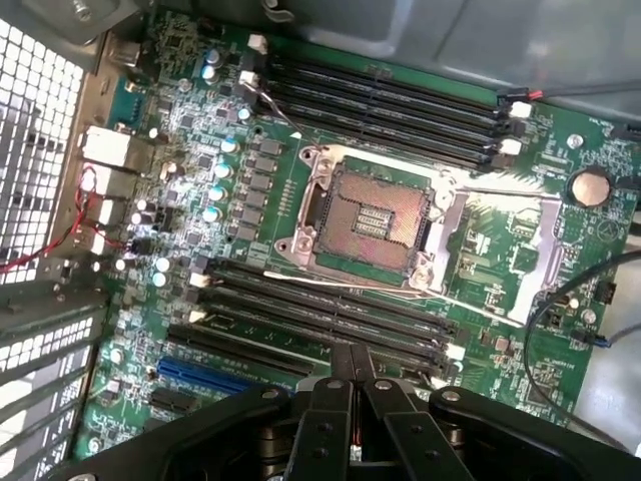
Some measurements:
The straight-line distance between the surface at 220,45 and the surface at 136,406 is 22.8 cm.
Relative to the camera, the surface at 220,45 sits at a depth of 23.5 cm.
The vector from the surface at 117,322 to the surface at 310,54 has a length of 20.1 cm.
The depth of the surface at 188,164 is 23.8 cm.
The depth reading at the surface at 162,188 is 23.9 cm.
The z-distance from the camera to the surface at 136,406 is 24.5 cm.
